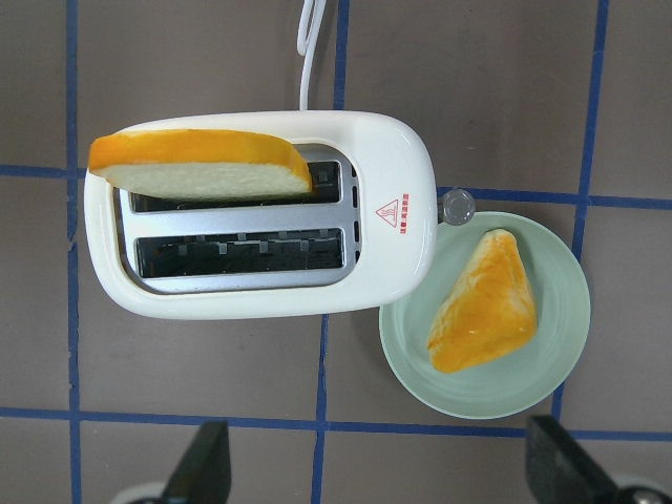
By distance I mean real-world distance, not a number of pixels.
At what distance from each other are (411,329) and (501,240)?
0.393 ft

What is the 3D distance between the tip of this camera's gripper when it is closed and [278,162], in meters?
0.13

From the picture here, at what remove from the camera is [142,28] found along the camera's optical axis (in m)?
0.44

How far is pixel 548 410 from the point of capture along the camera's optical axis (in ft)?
1.62

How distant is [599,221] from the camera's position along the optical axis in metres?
0.47

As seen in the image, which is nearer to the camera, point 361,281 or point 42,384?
point 361,281

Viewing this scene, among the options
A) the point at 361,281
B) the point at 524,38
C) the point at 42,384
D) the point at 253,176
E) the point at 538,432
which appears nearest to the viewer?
the point at 538,432

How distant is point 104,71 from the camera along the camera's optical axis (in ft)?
1.46

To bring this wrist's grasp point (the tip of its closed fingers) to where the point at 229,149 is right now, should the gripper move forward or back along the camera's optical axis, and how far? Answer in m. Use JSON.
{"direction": "forward", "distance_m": 0.057}

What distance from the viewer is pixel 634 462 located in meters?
0.51

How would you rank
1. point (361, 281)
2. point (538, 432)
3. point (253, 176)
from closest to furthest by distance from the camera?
1. point (538, 432)
2. point (253, 176)
3. point (361, 281)

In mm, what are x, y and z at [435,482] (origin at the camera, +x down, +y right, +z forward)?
(238, 100, 504)

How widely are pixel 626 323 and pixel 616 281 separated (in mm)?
44

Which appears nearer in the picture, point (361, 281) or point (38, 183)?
point (361, 281)

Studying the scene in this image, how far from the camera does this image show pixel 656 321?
1.588 ft

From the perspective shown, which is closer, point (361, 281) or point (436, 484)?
point (361, 281)

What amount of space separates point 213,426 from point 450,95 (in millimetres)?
394

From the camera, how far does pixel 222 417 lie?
0.49m

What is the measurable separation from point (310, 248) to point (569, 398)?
0.34m

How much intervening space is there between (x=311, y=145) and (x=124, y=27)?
264 mm

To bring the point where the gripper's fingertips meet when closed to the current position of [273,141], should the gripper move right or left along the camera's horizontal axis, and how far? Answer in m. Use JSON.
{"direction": "left", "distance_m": 0.042}

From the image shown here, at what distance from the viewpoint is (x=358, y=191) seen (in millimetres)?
304

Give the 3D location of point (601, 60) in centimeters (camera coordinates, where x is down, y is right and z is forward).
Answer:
(-17.7, 24.3, 44.9)

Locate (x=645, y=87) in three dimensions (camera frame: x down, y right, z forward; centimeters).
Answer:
(-15.4, 28.6, 45.3)

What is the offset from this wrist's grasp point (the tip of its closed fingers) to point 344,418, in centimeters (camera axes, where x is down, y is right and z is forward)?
(11.0, -0.5, 33.2)

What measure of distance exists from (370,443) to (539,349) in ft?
0.63

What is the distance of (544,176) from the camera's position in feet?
1.52
